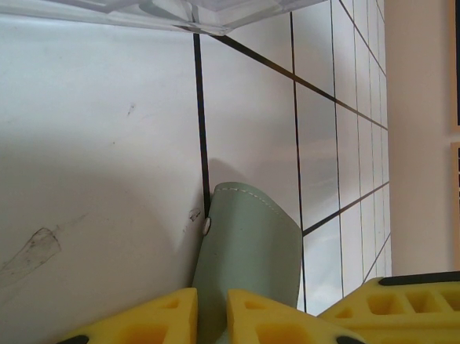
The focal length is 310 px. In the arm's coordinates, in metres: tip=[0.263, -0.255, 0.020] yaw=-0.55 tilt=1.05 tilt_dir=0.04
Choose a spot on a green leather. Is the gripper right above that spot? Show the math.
Green leather: at (251, 246)
Spot straight below the gripper: (209, 302)
Gap right in the picture ≈ 0.020 m
Gap up in the picture ≈ 0.016 m
Picture right, in the arm's axes = (cos(yaw), sin(yaw)) = (cos(-0.55), sin(-0.55)) = (0.853, -0.523)
Picture up, in the arm's axes = (-sin(yaw), cos(yaw)) = (0.523, 0.853)
Move = gap right × picture right + gap up × picture up = 0.020 × (0.853, -0.523) + 0.016 × (0.523, 0.853) = (0.025, 0.003) m
New position = tip + move = (0.263, -0.255) + (0.025, 0.003) = (0.288, -0.252) m
Distance to move = √(0.025² + 0.003²) = 0.025 m
Lined up (within 0.02 m)? 0.025 ≥ 0.02, so no
